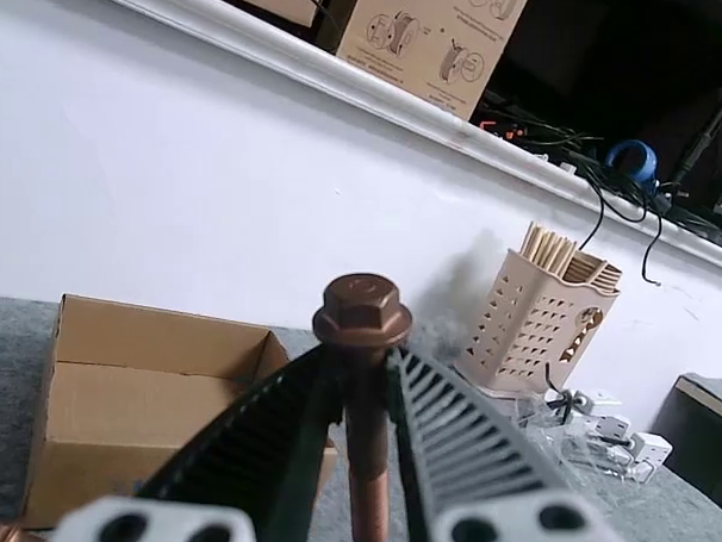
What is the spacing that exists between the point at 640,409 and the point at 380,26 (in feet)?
2.697

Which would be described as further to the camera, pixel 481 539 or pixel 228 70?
pixel 228 70

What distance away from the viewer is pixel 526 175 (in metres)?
0.642

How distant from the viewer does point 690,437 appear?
3.502 ft

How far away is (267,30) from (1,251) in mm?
265

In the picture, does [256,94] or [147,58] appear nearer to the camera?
[147,58]

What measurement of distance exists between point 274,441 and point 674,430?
120.7 cm

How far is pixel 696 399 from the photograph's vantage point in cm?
102.5

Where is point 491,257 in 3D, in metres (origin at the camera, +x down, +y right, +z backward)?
(-0.017, 0.168, -0.691)

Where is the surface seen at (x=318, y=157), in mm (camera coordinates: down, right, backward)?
(-108, -40, -514)

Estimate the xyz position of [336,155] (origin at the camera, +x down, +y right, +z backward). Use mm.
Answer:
(-112, -24, -523)

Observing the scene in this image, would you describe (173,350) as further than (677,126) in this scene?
No

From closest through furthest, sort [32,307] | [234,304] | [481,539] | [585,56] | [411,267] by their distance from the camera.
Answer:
[481,539] → [32,307] → [234,304] → [411,267] → [585,56]

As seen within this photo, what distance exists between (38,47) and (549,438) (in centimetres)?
58.9

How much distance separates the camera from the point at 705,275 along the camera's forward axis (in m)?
0.909

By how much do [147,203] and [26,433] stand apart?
0.202 metres

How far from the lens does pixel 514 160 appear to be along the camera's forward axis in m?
0.623

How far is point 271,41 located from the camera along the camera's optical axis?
0.434m

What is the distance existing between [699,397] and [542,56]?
27.47 inches

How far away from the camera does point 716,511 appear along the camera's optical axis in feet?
2.021

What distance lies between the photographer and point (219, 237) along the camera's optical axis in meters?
0.495

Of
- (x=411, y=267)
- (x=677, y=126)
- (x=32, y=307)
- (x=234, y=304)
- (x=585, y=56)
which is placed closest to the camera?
(x=32, y=307)

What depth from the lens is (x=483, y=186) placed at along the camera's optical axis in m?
0.633
